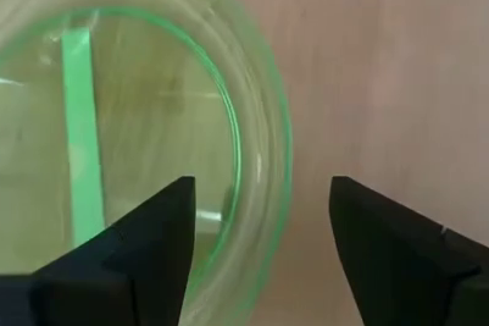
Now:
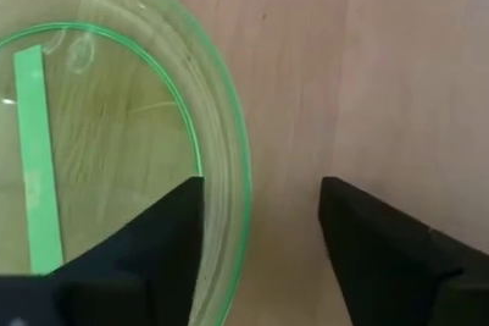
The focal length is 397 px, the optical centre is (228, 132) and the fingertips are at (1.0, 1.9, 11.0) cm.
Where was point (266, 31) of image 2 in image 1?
[306, 25]
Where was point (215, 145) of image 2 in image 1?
[257, 131]
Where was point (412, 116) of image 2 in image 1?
[432, 113]
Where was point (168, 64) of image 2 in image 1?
[213, 50]
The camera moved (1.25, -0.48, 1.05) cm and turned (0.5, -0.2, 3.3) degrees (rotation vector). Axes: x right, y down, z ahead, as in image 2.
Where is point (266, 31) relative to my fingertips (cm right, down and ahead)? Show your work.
In image 1: (306, 25)
Lens distortion: small
Corrected for the turn = (306, 25) rotated by (-0.5, 0.2, -3.3) degrees = (301, 24)
Disparity in x = 301 - 266 = 35 px
Pixels from centre = 301 - 228 = 73 px
Depth = (focal length * move right - pixels from centre * move ahead) / disparity = (397 * 1.25 - 73 * 1.05) / 35 = (496.25 - 76.65) / 35 = 419.6 / 35 = 12.0 cm
Right of the camera = (x - centre x) * depth / focal length = (266 - 228) * 12.0 / 397 = 1.1 cm
Down from the camera = (y - centre y) * depth / focal length = (31 - 132) * 12.0 / 397 = -3.1 cm
Offset = (right, down, depth) - fingertips = (1.1, -3.1, 12.0) - (1.0, 1.9, 11.0) = (0.1, -5.0, 1.0) cm
Between the fingers? no
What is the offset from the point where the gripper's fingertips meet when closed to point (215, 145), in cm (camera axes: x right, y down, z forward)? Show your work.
In image 1: (257, 131)
Lens distortion: small
Corrected for the turn = (257, 131) rotated by (-0.5, 0.2, -3.3) degrees = (258, 133)
Disparity in x = 258 - 215 = 43 px
Pixels from centre = 258 - 228 = 30 px
Depth = (focal length * move right - pixels from centre * move ahead) / disparity = (397 * 1.25 - 30 * 1.05) / 43 = (496.25 - 31.5) / 43 = 464.75 / 43 = 10.8 cm
Right of the camera = (x - centre x) * depth / focal length = (215 - 228) * 10.8 / 397 = -0.4 cm
Down from the camera = (y - centre y) * depth / focal length = (145 - 132) * 10.8 / 397 = 0.4 cm
Offset = (right, down, depth) - fingertips = (-0.4, 0.4, 10.8) - (1.0, 1.9, 11.0) = (-1.4, -1.5, -0.2) cm
Between the fingers? maybe
